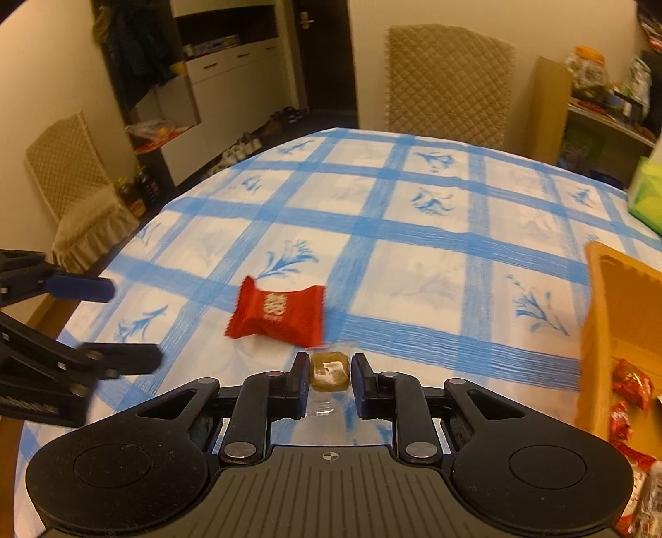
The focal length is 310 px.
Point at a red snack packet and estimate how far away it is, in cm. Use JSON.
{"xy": [288, 316], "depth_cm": 21.3}
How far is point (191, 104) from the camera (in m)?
1.706
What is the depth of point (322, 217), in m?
0.322
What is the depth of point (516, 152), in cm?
102.4
